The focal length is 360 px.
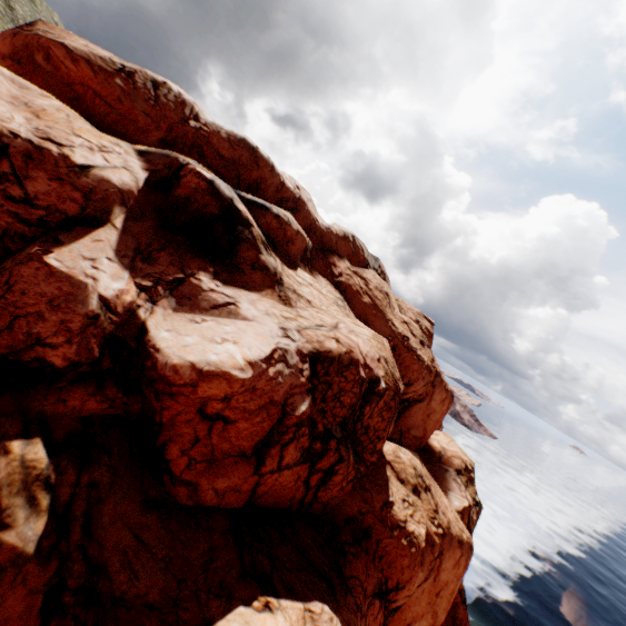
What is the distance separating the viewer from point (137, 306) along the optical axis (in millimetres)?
15235

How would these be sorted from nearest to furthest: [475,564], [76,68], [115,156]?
[115,156] → [76,68] → [475,564]

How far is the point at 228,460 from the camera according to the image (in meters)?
15.2

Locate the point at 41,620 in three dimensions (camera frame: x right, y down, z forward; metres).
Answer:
(-7.00, 7.97, 9.80)

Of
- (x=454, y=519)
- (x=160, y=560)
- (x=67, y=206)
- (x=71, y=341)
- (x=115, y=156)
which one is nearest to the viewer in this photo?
(x=160, y=560)

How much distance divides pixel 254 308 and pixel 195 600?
38.7ft

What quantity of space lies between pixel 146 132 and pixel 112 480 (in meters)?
21.5

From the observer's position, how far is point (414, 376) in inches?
1297

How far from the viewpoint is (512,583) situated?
53.8 m

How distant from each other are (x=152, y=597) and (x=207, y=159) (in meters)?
24.2

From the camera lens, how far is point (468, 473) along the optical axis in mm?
40333

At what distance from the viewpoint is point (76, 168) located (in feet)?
52.4

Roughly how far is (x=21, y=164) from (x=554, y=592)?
84.4 metres

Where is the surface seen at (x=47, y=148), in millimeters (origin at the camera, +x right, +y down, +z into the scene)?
(-11369, -7087, 15580)

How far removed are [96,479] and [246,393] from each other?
5626 mm

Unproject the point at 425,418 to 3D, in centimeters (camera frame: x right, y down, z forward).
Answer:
(1237, 1151, 3880)

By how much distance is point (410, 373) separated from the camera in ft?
107

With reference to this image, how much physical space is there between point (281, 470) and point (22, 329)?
11.3 meters

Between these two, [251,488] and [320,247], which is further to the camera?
[320,247]

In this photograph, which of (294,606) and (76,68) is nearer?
(294,606)

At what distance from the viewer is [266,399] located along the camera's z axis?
609 inches

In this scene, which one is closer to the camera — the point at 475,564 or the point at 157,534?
the point at 157,534

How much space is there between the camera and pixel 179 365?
13.3 m
